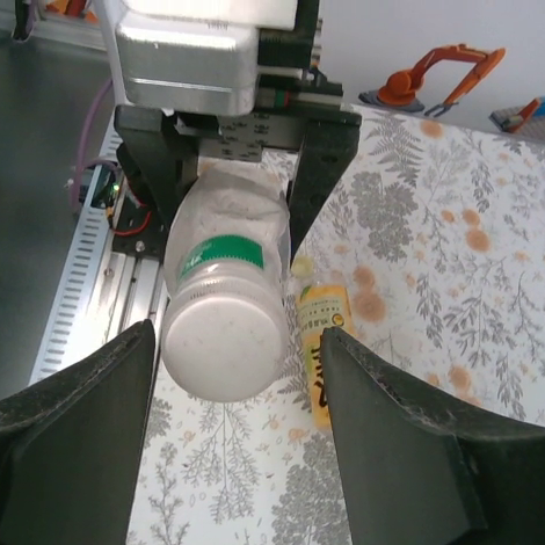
Prompt: Printed on a clear overhead transparency and flipped over, which side of the whitish cap @ <224, 341> would the amber bottle @ <319, 310> show up on, left or right?
Response: left

Prompt: Suppose both were swapped for identical balls at the same spots. Which ball would appear tinier, the whitish cap @ <224, 341> or the amber bottle @ <319, 310>?
Response: the amber bottle

Prompt: If the amber bottle @ <319, 310> and the whitish cap @ <224, 341> traded places in a tray, with the whitish cap @ <224, 341> moving to where the amber bottle @ <319, 310> is, which way in the image would the whitish cap @ <224, 341> move, left or right?
Response: right

Prompt: To bring the camera into contact with one of the whitish cap @ <224, 341> or the amber bottle @ <319, 310>, which needs more travel?
Response: the amber bottle

